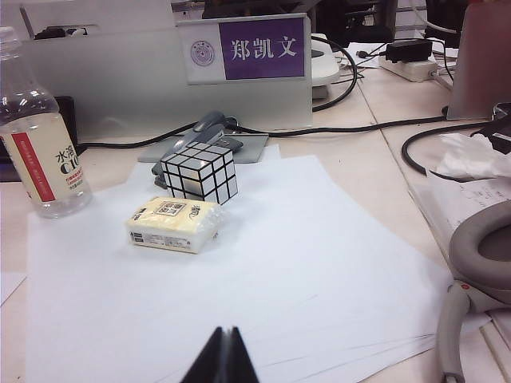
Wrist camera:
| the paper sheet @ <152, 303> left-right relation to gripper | left |
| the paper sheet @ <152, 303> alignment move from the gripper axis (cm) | 8.3 to the left and 15.5 down |
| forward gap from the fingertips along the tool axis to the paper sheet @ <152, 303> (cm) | 14.3 |
